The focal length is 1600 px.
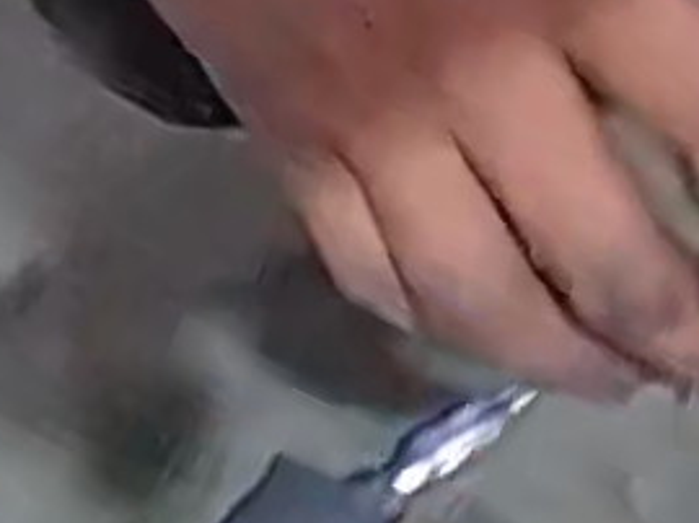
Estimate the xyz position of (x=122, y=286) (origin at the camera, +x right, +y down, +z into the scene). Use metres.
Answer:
(-0.095, 0.011, 0.681)

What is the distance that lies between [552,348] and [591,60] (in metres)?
0.06

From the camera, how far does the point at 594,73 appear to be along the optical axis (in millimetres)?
253

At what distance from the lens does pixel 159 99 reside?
0.42 m

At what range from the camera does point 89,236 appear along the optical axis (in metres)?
0.69

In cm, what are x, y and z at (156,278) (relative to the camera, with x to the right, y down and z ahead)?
(-8.1, 0.7, 68.2)

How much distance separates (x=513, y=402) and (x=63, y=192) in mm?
216

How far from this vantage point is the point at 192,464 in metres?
0.66

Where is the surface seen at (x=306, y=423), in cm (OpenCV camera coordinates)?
(-1.8, 6.7, 66.6)

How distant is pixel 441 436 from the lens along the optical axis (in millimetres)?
612

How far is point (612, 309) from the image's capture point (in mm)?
262

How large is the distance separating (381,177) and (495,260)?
0.94 inches

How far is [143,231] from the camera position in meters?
0.68

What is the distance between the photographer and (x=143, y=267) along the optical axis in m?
0.68

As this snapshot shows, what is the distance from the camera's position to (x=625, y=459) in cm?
64.7

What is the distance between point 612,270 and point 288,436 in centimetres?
41.7
